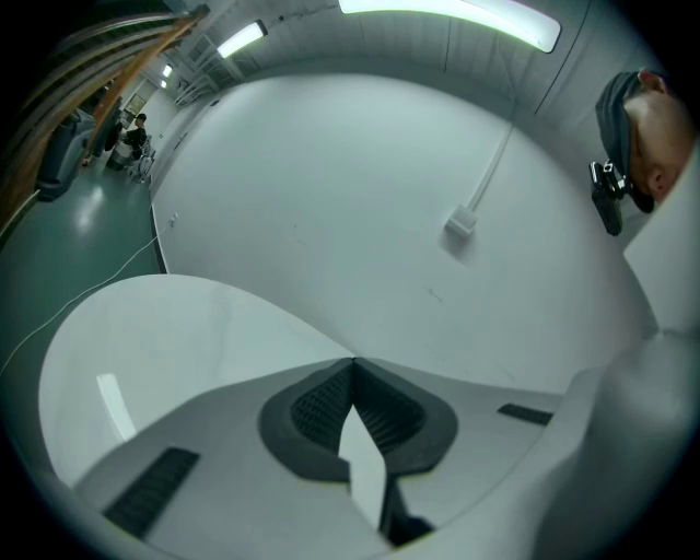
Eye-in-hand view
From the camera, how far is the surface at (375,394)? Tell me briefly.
Its depth is about 8.2 cm.

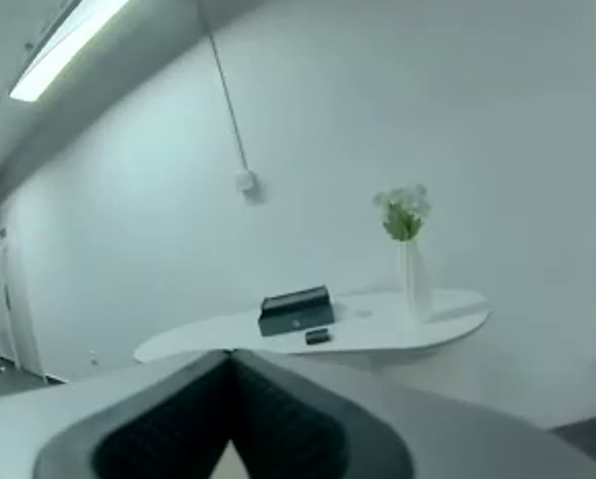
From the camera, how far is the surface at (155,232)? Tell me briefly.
Its depth is about 167.0 cm.

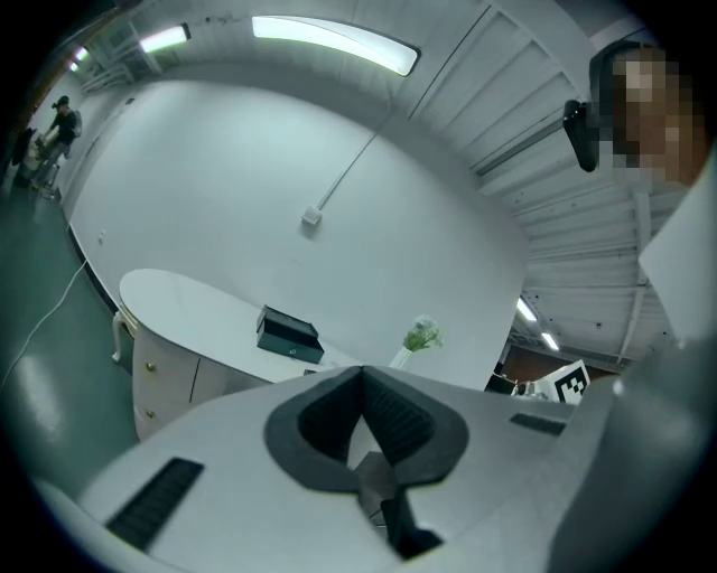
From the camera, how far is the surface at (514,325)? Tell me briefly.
Its depth is about 370.0 cm.

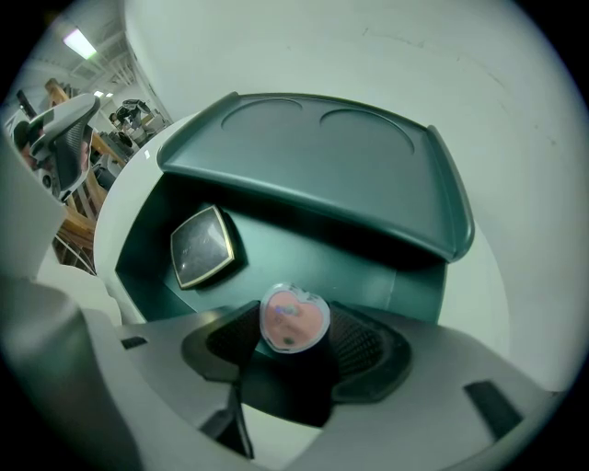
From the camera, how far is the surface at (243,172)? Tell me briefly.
Its depth is about 7.9 cm.

